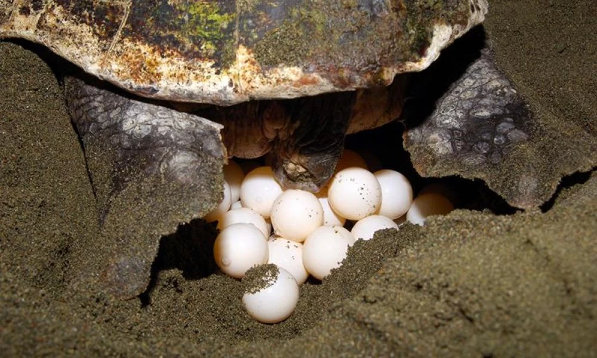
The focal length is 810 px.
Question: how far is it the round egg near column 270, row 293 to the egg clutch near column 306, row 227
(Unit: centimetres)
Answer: The distance is about 6.8 centimetres.

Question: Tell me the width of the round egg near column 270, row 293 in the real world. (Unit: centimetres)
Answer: Close to 4.0 centimetres.

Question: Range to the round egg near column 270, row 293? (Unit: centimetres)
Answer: Around 55.2 centimetres.

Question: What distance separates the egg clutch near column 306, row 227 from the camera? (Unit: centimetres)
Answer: Somewhere near 59.8 centimetres.

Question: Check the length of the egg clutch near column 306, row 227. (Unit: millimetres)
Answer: 176 millimetres.

